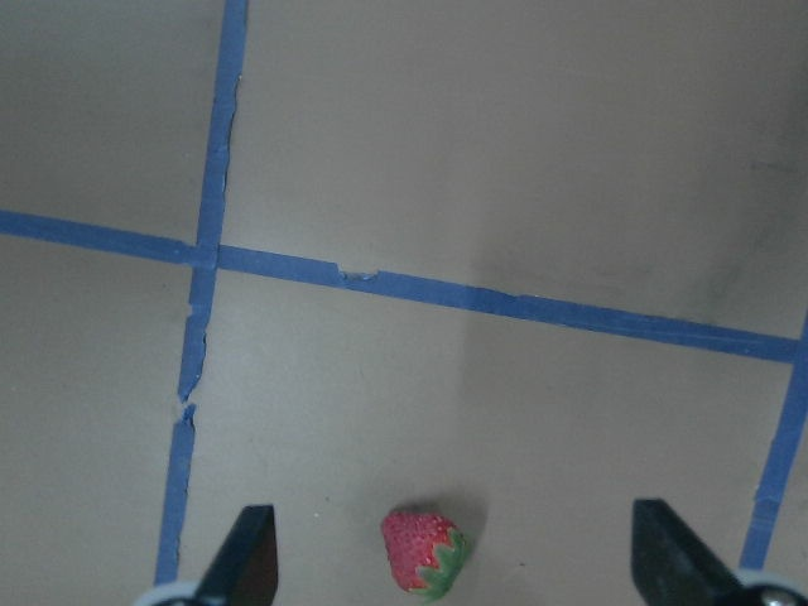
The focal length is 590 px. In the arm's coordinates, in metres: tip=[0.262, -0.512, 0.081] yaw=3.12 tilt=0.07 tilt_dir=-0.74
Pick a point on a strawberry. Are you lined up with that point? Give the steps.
Strawberry: at (427, 548)
Where the gripper would land: (448, 431)
Error right in the picture ≈ -0.009 m
Error up in the picture ≈ -0.038 m
Picture right, in the arm's axes = (cos(yaw), sin(yaw)) = (cos(3.12), sin(3.12)) = (-1.000, 0.022)
Picture up, in the arm's axes = (-sin(yaw), cos(yaw)) = (-0.022, -1.000)
Move = error right * picture right + error up * picture up = -0.009 * (-1.000, 0.022) + (-0.038) * (-0.022, -1.000) = (0.010, 0.038) m
Goal = tip + move = (0.262, -0.512) + (0.010, 0.038) = (0.272, -0.474) m
Length of the move = sqrt(0.010^2 + 0.038^2) = 0.039 m
Lined up (within 0.02 m)? 0.039 >= 0.02, so no
